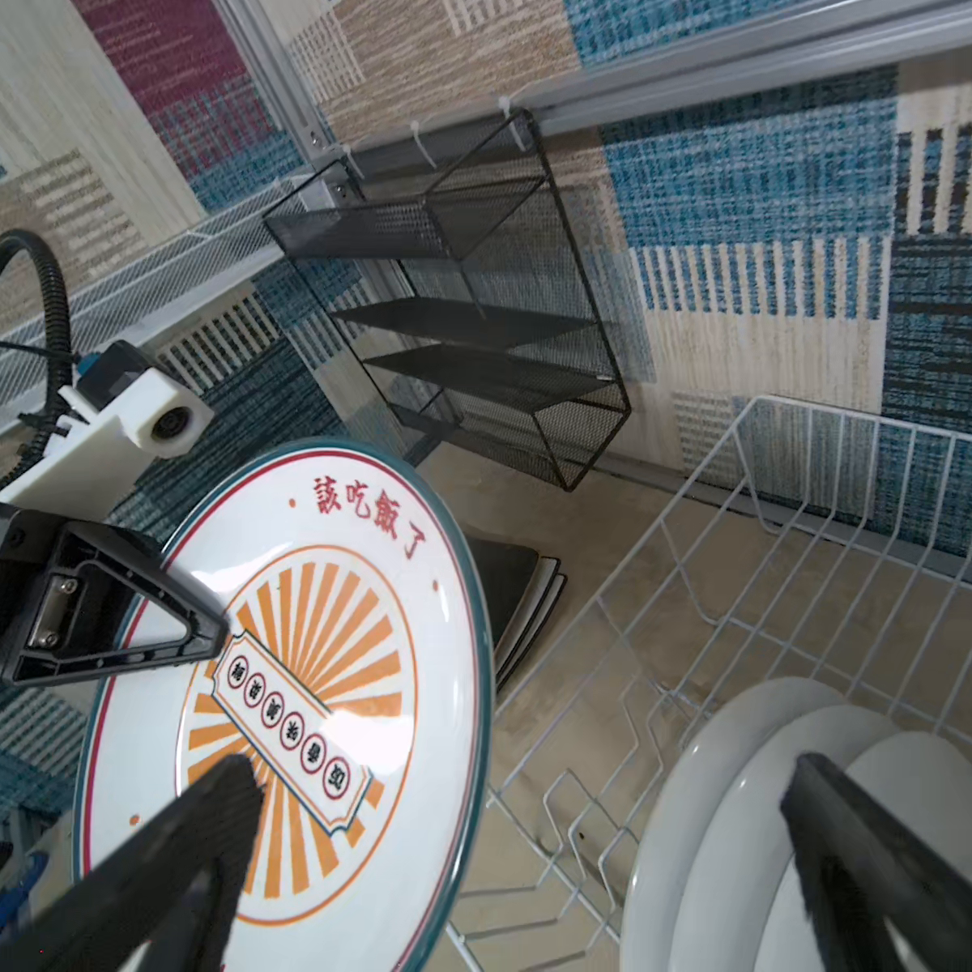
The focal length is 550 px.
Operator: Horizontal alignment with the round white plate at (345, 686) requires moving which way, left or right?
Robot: left
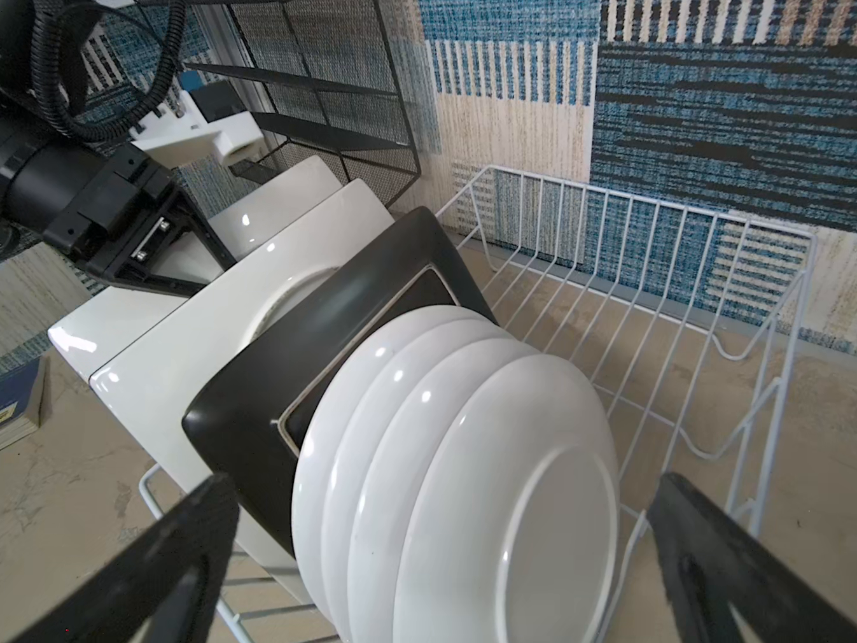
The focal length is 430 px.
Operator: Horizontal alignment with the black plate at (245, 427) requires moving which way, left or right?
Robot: left
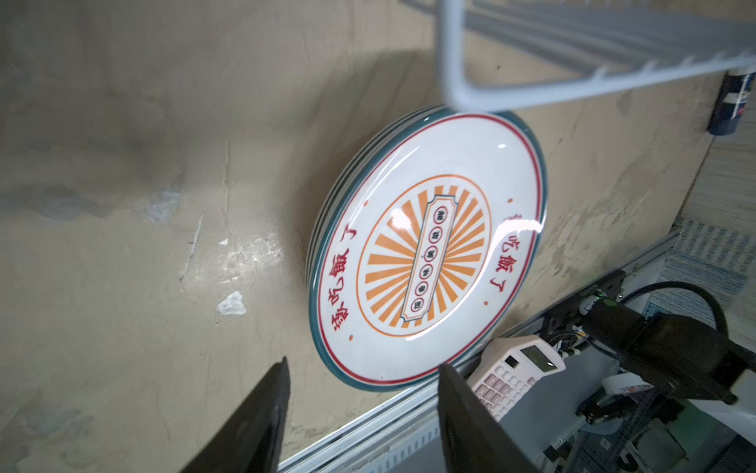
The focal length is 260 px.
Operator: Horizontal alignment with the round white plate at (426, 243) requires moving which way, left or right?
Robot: right
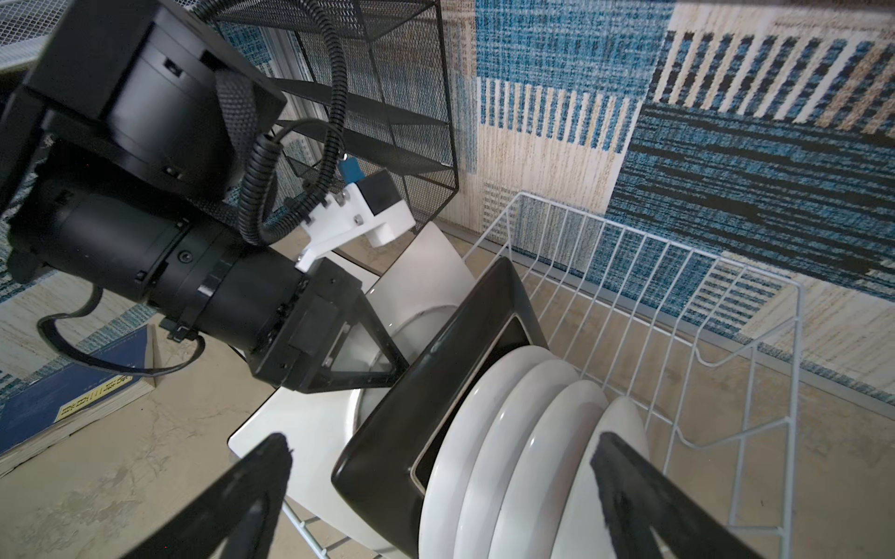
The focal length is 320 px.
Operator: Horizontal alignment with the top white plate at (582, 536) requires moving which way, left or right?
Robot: right
